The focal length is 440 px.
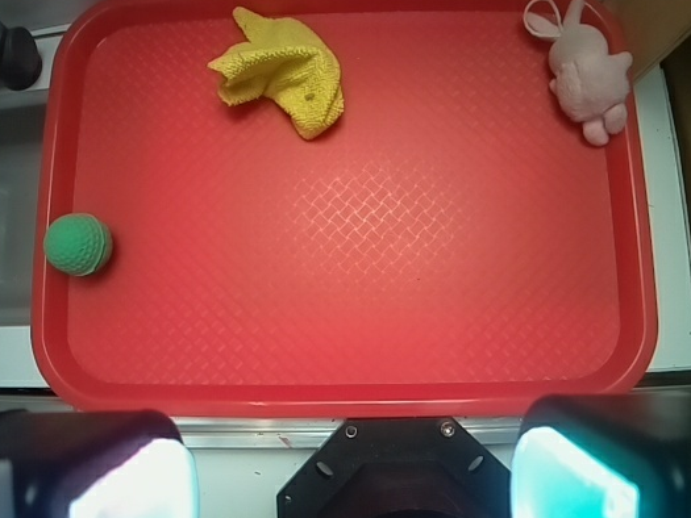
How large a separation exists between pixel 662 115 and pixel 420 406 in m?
0.285

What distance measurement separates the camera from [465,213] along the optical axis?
1.011 feet

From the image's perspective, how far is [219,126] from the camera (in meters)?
0.319

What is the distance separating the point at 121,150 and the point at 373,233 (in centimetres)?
19.6

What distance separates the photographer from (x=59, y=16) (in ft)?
1.104

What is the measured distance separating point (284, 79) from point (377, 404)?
23.1 cm

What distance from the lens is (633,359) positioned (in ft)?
0.911

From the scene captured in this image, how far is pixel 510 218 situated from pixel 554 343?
92 millimetres

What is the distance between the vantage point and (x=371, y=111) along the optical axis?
31.9 centimetres

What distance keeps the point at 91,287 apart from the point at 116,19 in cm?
20.9

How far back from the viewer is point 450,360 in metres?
0.293

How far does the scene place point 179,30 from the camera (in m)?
0.331

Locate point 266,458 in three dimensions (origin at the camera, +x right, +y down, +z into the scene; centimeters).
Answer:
(-5.5, 13.9, 29.3)

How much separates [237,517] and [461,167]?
29.3 centimetres

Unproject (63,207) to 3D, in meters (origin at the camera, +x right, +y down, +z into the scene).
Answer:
(-0.207, -0.039, 0.308)

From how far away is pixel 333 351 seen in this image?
0.966 ft

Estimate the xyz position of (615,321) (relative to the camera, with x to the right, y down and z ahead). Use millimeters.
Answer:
(188, 43, 296)

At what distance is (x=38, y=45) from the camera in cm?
34.2
